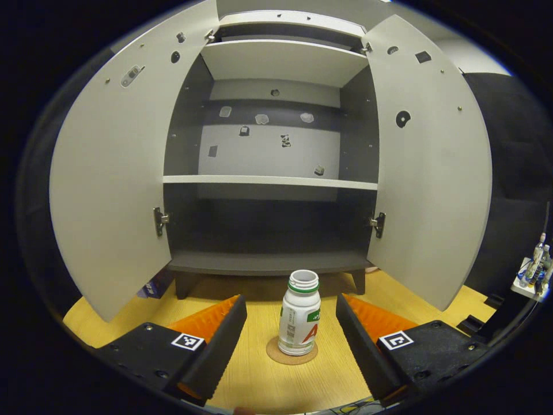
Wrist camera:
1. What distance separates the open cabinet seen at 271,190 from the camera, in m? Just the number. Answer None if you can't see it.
0.591
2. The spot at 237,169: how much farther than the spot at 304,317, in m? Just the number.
0.415
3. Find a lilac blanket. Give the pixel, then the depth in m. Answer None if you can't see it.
None
